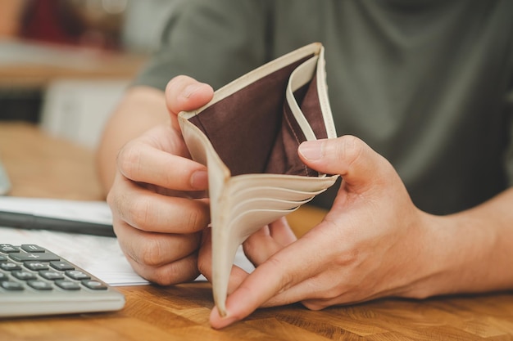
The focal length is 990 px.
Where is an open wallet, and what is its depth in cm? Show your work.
Position in the image: (260, 150)
Endpoints: (215, 305), (301, 47)
Apparent span = √((301 - 215)² + (305 - 47)²) = 272 px
Real span ≈ 11.5 cm
Depth = focal length × real span / apparent span = 990 × 11.5 / 272 = 41.9 cm
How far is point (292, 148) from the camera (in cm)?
42.2
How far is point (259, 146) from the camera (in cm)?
43.6
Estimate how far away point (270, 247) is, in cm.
41.0
